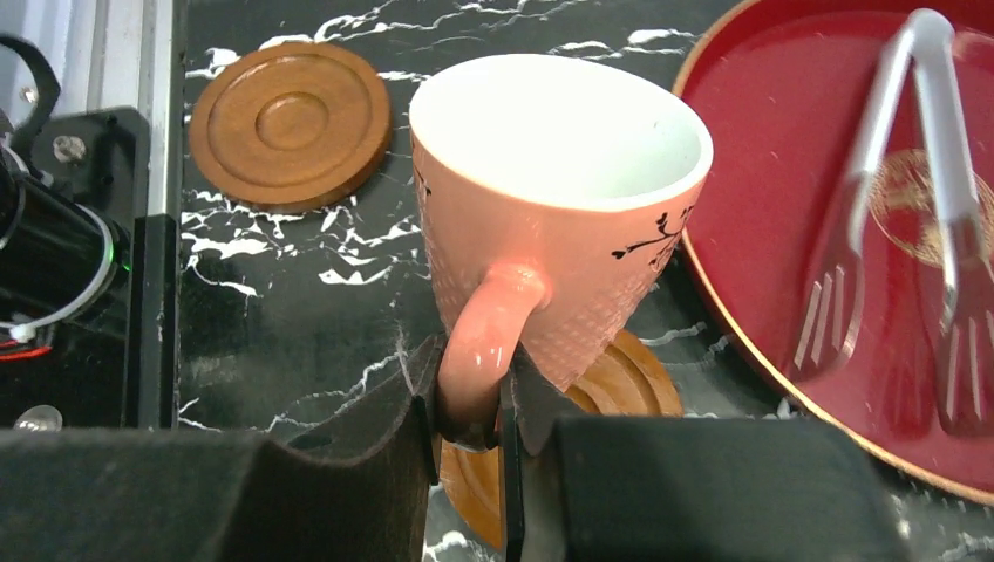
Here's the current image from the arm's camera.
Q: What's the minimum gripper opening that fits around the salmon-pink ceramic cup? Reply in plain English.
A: Just about 6.5 cm.
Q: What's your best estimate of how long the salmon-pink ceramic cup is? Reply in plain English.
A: Somewhere around 9.7 cm.
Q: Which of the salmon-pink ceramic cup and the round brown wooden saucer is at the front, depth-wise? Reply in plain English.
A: The salmon-pink ceramic cup is nearer the lens.
